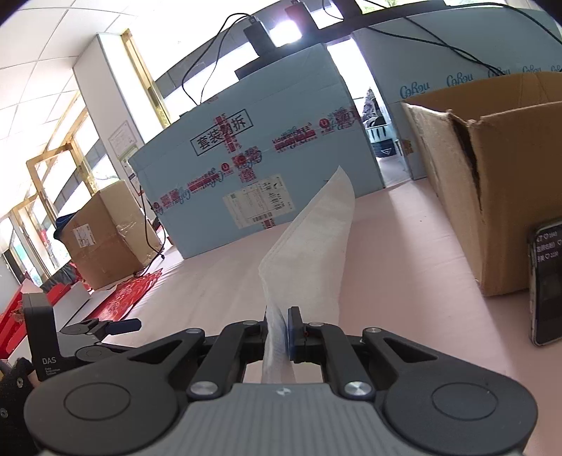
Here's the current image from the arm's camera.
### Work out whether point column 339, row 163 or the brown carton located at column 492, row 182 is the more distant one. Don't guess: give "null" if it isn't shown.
point column 339, row 163

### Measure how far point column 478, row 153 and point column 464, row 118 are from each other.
31.7 cm

